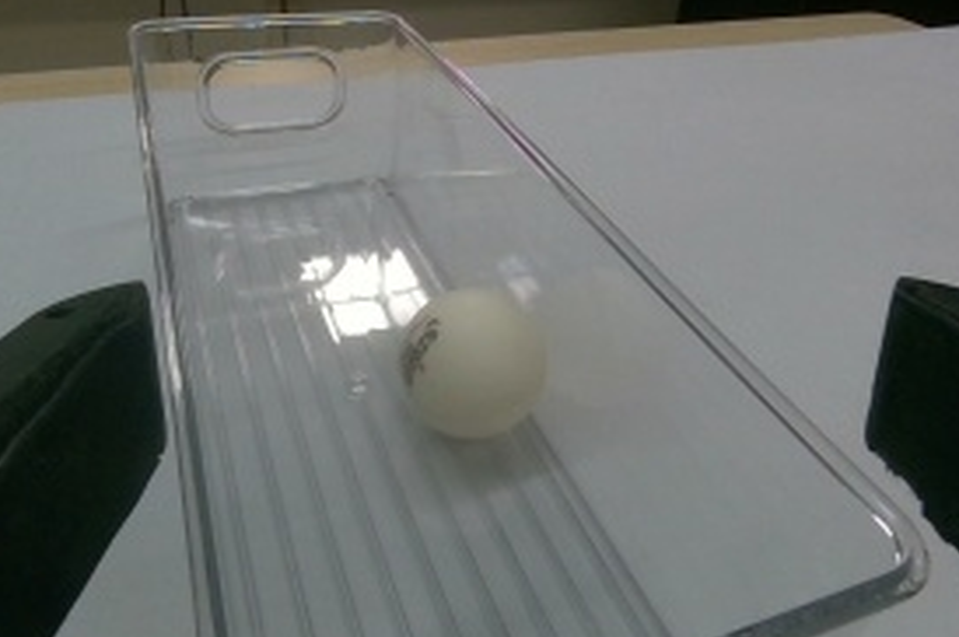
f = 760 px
The width across the small smooth off-white ball works out to 1.5 inches.
